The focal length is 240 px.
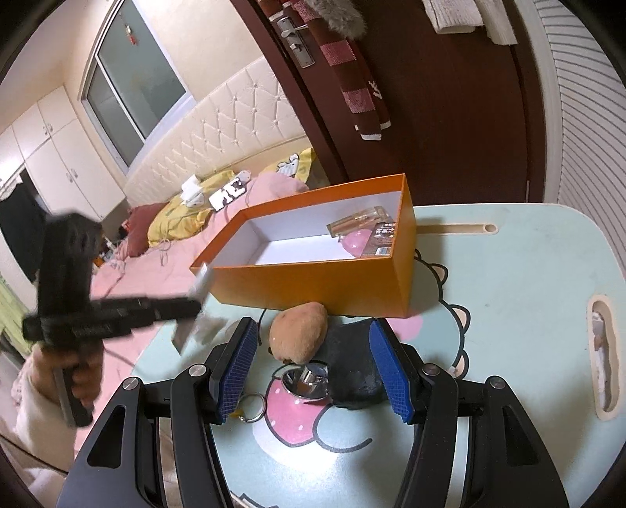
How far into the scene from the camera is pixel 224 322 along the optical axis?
0.883ft

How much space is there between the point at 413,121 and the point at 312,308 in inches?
25.75

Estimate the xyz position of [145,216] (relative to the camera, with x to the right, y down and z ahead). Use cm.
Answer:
(-97.1, -27.8, 115.4)

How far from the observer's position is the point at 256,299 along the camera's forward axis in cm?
24.8

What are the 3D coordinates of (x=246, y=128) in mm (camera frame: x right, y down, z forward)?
(-246, -512, 790)

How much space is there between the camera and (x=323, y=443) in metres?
0.13

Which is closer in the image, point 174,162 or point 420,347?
point 420,347

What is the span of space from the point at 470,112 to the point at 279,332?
72.1 centimetres

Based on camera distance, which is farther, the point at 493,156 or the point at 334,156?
the point at 334,156

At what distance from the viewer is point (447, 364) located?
0.448ft

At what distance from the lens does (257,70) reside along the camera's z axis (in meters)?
0.59

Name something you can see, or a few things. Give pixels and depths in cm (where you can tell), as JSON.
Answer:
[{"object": "small metal ring", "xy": [250, 406]}, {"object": "black pouch", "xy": [352, 367], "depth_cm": 13.8}, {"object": "gold bottle", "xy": [358, 221], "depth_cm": 26.4}, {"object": "tan plush toy", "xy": [299, 330], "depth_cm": 18.0}, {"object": "brown packet", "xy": [382, 240], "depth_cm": 22.6}]

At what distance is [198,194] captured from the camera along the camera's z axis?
34.18 inches

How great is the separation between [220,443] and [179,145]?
1.22 metres

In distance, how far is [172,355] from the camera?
260 mm

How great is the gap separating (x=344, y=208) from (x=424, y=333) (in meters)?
0.17

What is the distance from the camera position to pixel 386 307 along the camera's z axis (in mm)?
179

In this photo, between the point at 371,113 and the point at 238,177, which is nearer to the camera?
the point at 371,113
